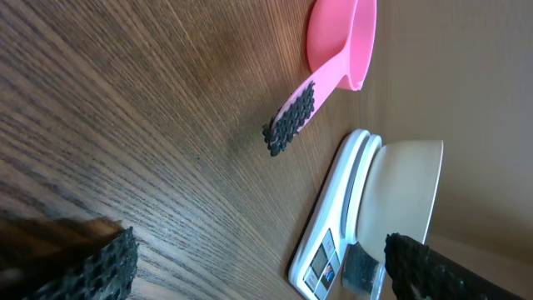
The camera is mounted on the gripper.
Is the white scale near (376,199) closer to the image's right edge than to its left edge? Yes
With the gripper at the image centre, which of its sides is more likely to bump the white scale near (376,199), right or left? Right
